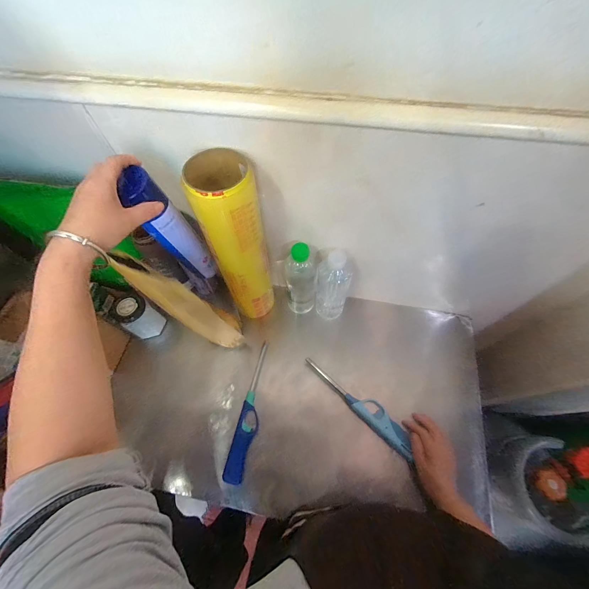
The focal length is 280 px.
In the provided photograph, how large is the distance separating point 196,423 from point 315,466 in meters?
0.240

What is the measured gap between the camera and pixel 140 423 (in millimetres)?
545

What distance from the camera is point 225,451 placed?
0.523m

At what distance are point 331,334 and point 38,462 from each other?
500 millimetres

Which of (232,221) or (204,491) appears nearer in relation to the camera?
(232,221)

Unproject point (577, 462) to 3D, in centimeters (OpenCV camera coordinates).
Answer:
(65.2, 38.7, 64.1)

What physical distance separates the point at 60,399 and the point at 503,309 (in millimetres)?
792

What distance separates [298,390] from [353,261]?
286 mm

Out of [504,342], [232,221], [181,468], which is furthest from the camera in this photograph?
[504,342]

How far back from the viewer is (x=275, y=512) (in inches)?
18.84

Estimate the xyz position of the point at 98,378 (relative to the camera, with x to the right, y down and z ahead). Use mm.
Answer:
(-193, 83, 274)

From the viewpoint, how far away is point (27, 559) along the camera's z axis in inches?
6.79

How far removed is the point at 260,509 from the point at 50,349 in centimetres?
43.1

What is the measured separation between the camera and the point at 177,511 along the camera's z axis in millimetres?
745

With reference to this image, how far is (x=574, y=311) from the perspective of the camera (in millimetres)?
560

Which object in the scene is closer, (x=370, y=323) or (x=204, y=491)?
(x=204, y=491)

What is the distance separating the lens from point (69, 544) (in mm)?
179

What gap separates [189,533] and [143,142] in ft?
2.948

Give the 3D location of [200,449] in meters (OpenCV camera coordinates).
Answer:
(-0.177, 0.293, 0.525)

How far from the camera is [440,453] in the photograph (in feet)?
1.577

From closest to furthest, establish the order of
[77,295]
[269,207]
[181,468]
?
[77,295], [269,207], [181,468]

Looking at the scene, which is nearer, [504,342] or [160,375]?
[160,375]

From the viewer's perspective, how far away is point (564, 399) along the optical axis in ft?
2.310
